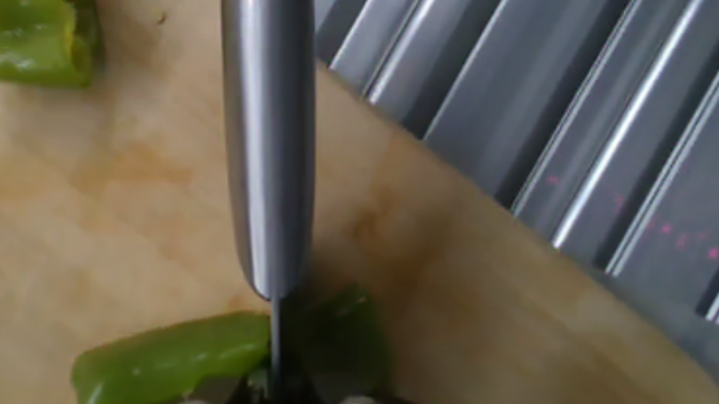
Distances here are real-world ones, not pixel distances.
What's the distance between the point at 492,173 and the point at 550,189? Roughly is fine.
21 mm.

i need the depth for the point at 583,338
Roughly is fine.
293 mm.

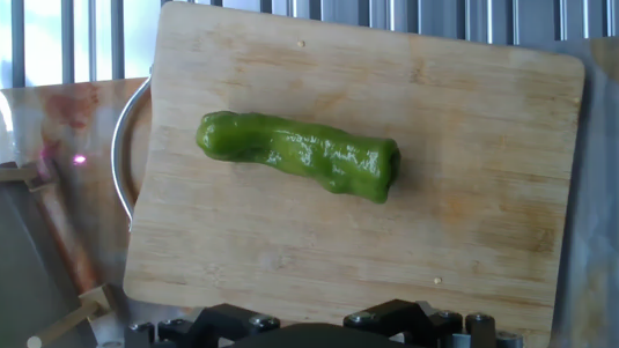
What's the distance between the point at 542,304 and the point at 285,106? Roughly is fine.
254 mm.

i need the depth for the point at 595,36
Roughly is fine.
421 mm.

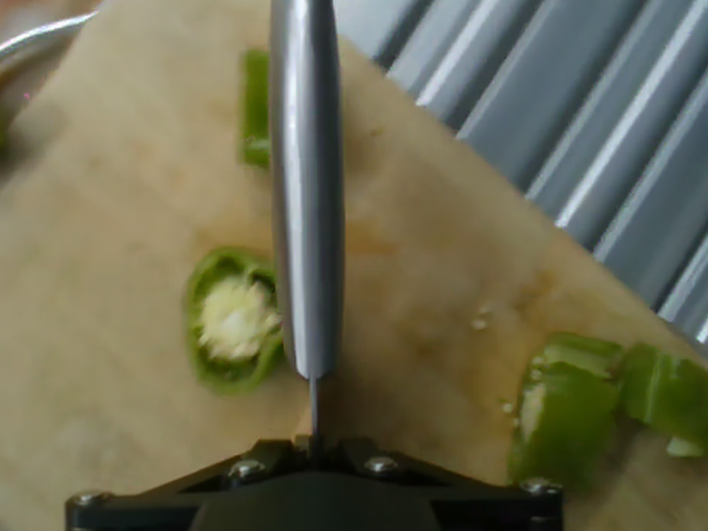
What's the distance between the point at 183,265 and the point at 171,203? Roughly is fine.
24 mm.

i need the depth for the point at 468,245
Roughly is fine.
277 mm.

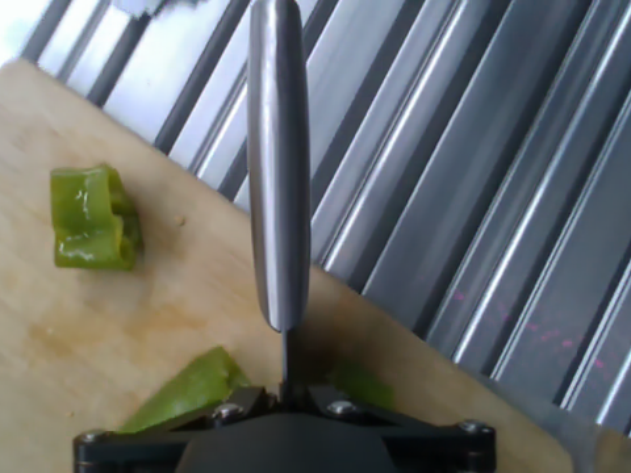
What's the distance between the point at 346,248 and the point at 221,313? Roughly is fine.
71 mm.

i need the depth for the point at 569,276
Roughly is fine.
307 mm.

